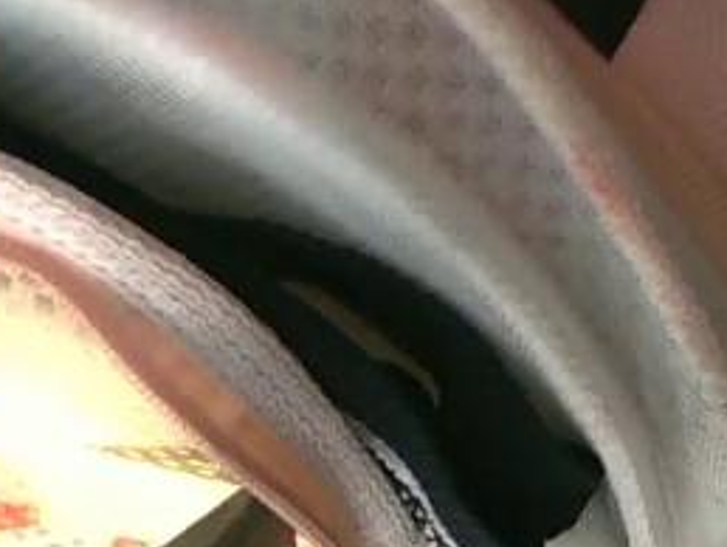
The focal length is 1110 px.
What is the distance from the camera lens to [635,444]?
0.10m

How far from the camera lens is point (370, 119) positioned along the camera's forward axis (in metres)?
0.10

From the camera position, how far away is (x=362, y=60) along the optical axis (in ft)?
0.32

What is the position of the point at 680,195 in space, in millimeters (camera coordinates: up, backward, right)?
(7, -98, 29)

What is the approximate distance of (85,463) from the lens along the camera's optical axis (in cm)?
14.0

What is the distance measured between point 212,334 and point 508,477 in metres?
0.03

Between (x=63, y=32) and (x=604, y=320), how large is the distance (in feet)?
0.18

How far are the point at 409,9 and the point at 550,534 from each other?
56 mm

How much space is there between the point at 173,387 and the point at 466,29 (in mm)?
46

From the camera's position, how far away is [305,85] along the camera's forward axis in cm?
9.9

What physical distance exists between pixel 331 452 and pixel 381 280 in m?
0.02

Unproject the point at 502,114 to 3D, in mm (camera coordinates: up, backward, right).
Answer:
(14, -96, 12)

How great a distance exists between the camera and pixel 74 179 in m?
0.11

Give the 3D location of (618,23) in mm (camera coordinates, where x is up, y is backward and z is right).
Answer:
(24, -105, 24)

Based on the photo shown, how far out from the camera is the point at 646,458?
0.345ft

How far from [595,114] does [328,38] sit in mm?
24

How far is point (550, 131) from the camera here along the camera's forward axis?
95 millimetres

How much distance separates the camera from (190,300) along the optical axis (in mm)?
108
